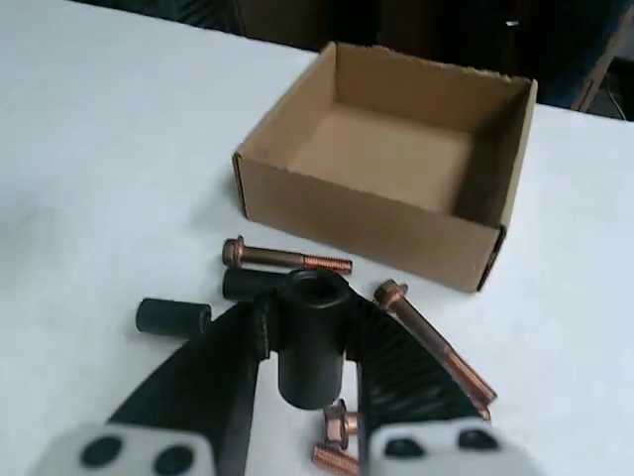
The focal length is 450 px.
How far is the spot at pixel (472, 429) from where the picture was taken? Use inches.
3.2
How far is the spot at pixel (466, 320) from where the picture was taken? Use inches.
10.2
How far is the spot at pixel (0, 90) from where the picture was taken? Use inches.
15.4
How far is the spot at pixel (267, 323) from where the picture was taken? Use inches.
5.1
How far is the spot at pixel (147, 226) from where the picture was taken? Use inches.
11.6
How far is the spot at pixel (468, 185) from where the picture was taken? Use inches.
13.6
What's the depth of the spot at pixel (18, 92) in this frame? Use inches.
15.4
